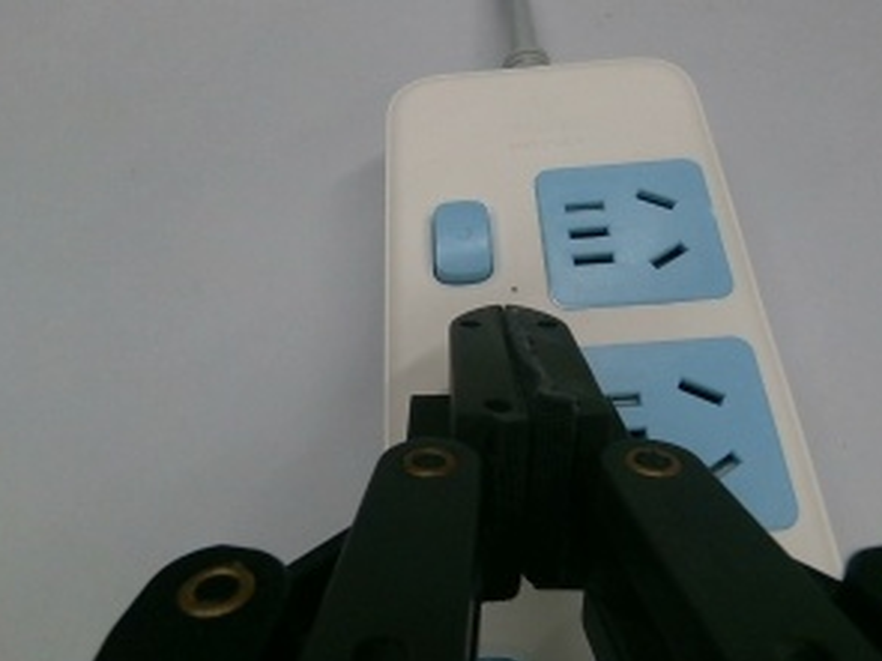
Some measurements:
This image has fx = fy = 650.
How much jaw opening does the small blue switch at (458,219) require? Answer in mm. Answer in JSON.

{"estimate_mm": 11}

Q: distance between the small blue switch at (458,219) and the power strip at (560,213)? Answer in mm. Answer in JSON.

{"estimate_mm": 20}

Give the depth of the power strip at (560,213) relative to the camera. Answer in mm. Answer in JSON.

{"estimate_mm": 130}

